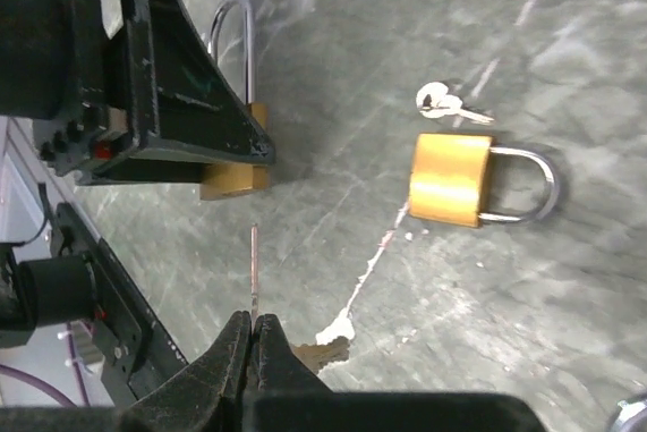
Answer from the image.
Q1. Where, right or left, would the brass padlock at 449,167 be in a top-bottom flipped copy of the picture?
A1. Right.

Q2. A speaker who always confuses left and right asks for 'the right one' of the small padlock at 232,179 and the brass padlock at 449,167 in this picture. Which do they actually want, the small padlock at 232,179 or the brass padlock at 449,167?
A2. The small padlock.

